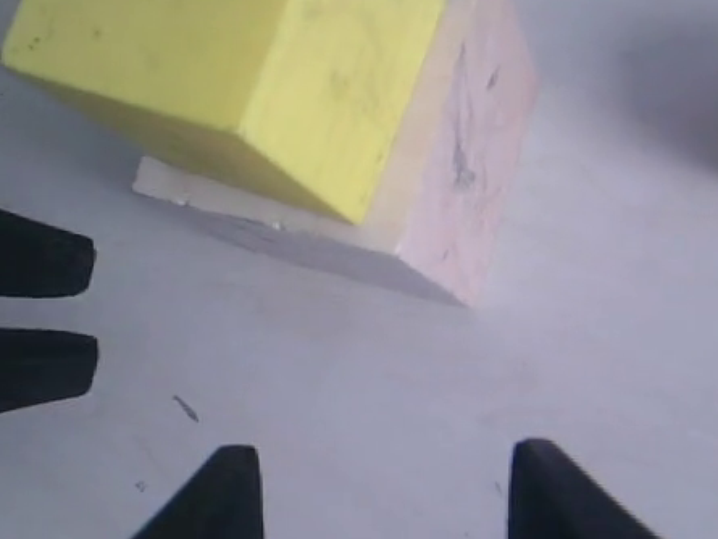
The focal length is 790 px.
Question: Where along the depth axis is the spot at pixel (263, 5), counting from the camera?
Answer: 0.136 meters

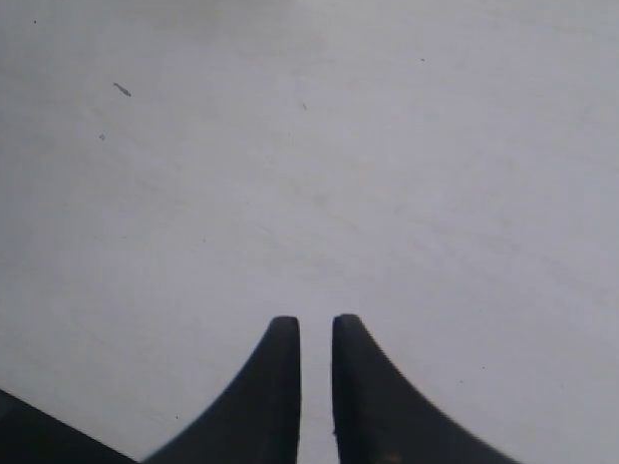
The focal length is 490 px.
Question: Where along the depth axis is the spot at pixel (439, 94), counting from the camera?
Answer: 0.260 meters

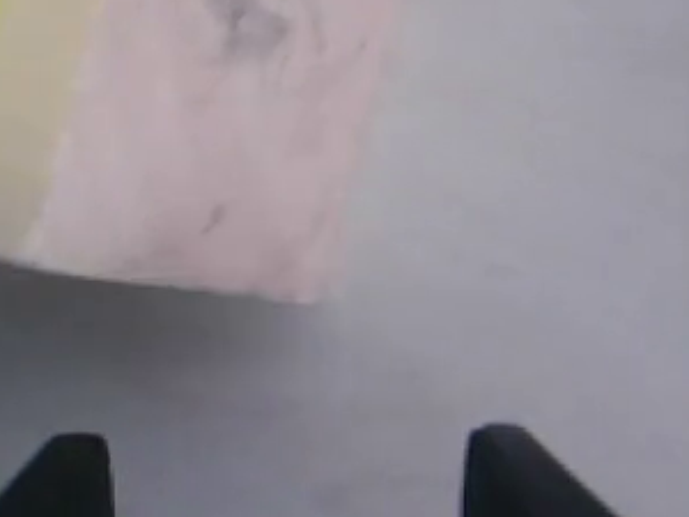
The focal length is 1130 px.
Question: Where along the depth axis is the spot at pixel (653, 508), counting from the camera?
Answer: 0.151 meters

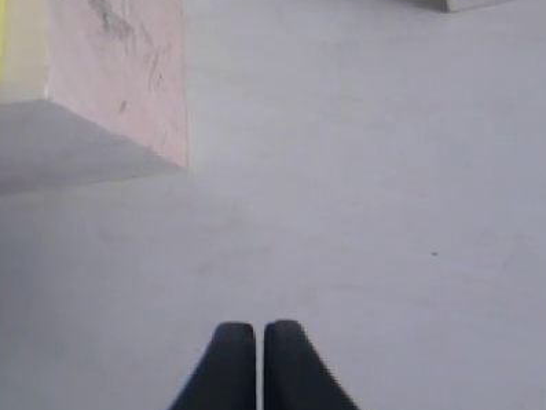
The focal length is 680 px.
Question: Where along the depth axis is the spot at pixel (300, 249), counting from the camera?
Answer: 0.202 meters

